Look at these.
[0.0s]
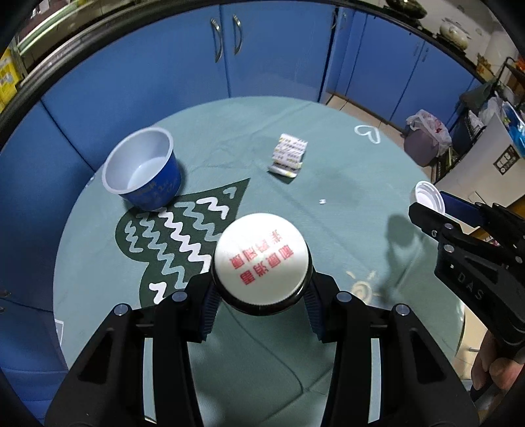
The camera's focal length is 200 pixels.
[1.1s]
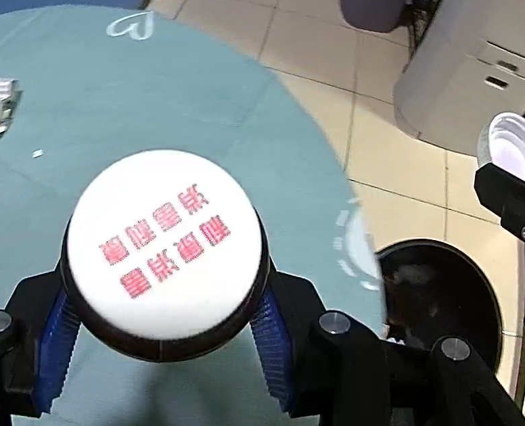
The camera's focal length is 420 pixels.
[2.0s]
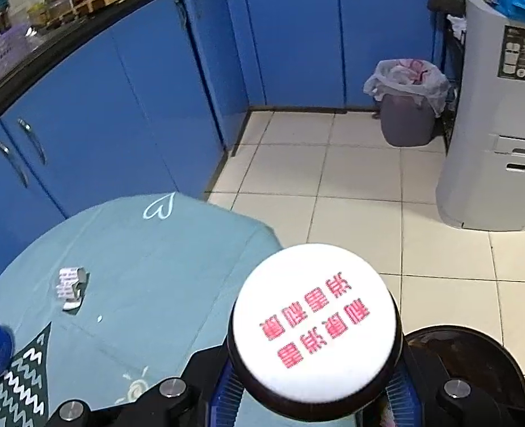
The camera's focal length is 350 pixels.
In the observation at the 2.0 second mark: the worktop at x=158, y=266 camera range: 36.9 cm.
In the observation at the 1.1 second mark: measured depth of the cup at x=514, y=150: 16.4 cm.
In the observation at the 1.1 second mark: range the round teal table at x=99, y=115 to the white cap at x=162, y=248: 25.0 cm.
